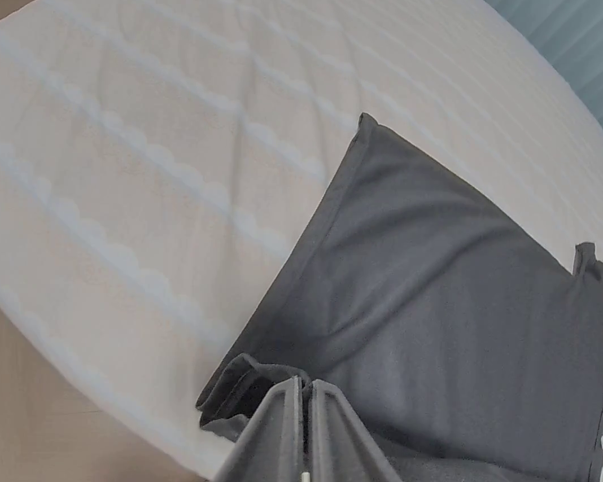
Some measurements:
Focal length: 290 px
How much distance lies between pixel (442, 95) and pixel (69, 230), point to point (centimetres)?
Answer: Around 45.5 cm
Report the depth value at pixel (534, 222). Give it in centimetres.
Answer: Around 34.4 cm
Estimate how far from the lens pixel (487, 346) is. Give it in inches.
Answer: Around 9.6 in
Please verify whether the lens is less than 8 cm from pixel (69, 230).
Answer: No
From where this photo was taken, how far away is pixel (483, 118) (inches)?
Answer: Around 15.1 in
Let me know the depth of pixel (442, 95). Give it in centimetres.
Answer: Around 36.4 cm
